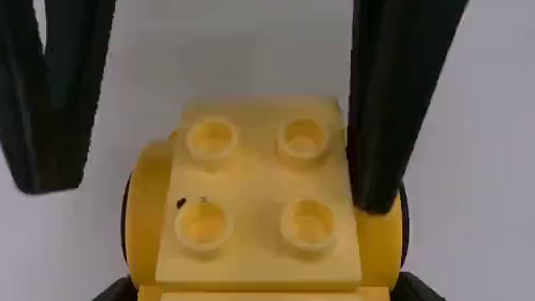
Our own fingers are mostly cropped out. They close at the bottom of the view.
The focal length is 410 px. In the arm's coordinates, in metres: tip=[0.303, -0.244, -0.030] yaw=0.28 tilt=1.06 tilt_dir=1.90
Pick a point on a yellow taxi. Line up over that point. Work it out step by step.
Yellow taxi: at (260, 210)
Going straight down, the gripper lands at: (265, 298)
Error right in the picture ≈ 0.002 m
Error up in the picture ≈ 0.007 m
Picture right, in the arm's axes = (cos(yaw), sin(yaw)) = (cos(0.28), sin(0.28)) = (0.961, 0.276)
Picture up, in the arm's axes = (-sin(yaw), cos(yaw)) = (-0.276, 0.961)
Move = error right × picture right + error up × picture up = 0.002 × (0.961, 0.276) + 0.007 × (-0.276, 0.961) = (0.000, 0.007) m
Goal = tip + move = (0.303, -0.244) + (0.000, 0.007) = (0.303, -0.237) m
Length of the move = √(0.000² + 0.007²) = 0.007 m
Lined up to begin with (within 0.02 m)? 0.007 < 0.02, so yes
